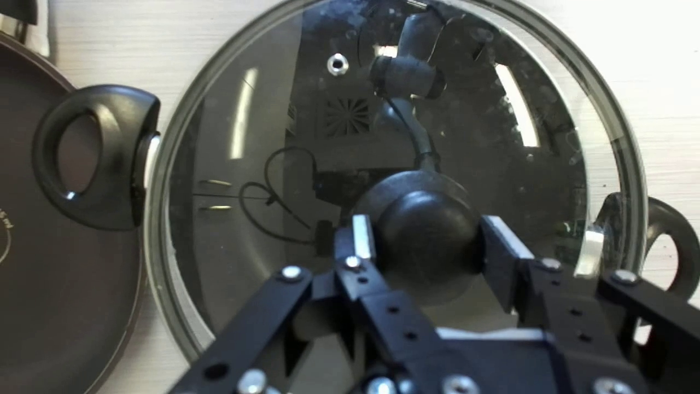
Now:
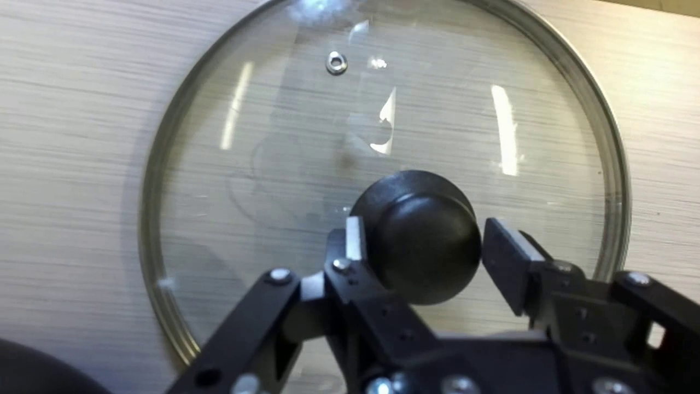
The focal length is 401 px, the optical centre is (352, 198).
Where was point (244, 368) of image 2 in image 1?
on the gripper
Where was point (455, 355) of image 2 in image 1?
on the gripper
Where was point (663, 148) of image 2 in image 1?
out of view
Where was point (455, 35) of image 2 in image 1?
out of view
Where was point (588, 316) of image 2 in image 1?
on the gripper
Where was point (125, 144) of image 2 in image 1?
out of view
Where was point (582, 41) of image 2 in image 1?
out of view
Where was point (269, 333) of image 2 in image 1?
on the gripper
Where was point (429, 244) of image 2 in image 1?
moved
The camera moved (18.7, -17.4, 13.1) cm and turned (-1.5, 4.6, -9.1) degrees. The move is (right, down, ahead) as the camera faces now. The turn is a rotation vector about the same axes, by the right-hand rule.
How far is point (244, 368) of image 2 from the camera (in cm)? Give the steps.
In image 1: it moves with the camera, so can't triangulate
Depth by eye ≈ 8.4 cm
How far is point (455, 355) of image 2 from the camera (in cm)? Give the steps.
In image 1: it moves with the camera, so can't triangulate
Depth by eye ≈ 8.0 cm
